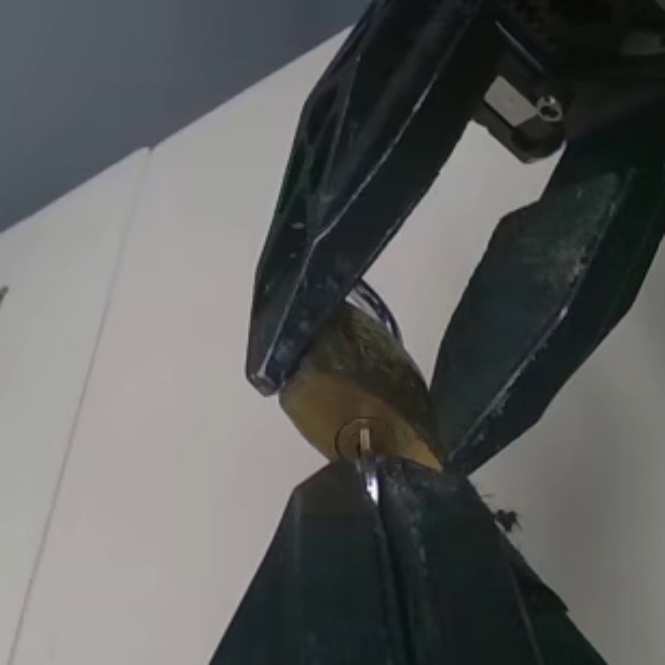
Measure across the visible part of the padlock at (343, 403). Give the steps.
Actual size ≈ 1.8 cm
Opposite edges: (296, 427), (416, 367)
Apparent size = √((416 - 296)² + (427 - 367)²) = 134 px
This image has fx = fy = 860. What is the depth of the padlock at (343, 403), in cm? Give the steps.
Distance = focal length · actual size / apparent size = 860 · 1.8 / 134 = 11.6 cm
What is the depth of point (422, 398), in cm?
11.2
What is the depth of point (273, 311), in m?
0.109
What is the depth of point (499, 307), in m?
0.122
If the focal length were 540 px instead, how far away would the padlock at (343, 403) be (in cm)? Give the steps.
Distance = focal length · actual size / apparent size = 540 · 1.8 / 134 = 7.3 cm
